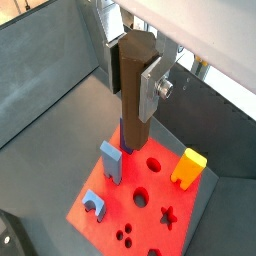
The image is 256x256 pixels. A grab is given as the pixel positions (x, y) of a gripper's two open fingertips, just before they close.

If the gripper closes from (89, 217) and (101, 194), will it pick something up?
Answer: Yes

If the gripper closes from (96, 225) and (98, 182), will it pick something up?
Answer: No

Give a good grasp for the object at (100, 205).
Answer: [[90, 216], [101, 194]]

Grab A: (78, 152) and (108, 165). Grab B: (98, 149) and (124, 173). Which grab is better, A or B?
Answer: B

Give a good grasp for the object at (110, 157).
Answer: [[105, 179], [118, 143]]

